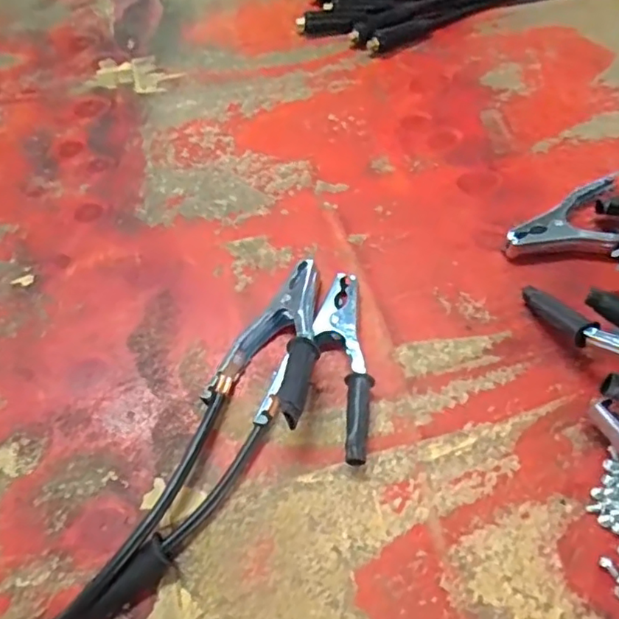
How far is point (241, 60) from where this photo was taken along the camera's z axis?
632 mm

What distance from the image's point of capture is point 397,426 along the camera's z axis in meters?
0.41

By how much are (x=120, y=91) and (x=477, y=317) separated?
0.44 metres

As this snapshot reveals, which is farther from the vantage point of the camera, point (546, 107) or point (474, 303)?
point (546, 107)

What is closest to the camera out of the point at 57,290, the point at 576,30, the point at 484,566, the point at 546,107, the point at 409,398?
the point at 484,566

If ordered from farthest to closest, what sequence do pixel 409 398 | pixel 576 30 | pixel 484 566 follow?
pixel 576 30, pixel 409 398, pixel 484 566

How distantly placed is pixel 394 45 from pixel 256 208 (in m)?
0.26

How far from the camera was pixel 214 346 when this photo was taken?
0.44 metres

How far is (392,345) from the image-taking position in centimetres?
44.3

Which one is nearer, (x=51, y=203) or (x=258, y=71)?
(x=51, y=203)

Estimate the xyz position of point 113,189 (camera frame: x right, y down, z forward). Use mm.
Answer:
(-182, -111, 529)

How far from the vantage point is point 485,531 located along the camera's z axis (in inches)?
14.64

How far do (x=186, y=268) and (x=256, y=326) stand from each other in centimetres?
9.3

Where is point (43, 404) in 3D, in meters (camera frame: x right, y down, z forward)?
(-0.196, 0.070, 0.421)

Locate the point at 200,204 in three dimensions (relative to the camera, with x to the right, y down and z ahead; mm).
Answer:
(-99, -95, 520)

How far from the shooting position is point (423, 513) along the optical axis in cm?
37.7

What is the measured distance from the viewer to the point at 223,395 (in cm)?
41.3

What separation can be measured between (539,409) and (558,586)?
116mm

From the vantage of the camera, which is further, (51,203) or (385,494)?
(51,203)

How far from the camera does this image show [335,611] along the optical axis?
1.147 feet

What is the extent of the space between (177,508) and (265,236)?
0.23 metres

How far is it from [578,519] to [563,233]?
22.7 cm

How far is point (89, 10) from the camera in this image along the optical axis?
0.68m
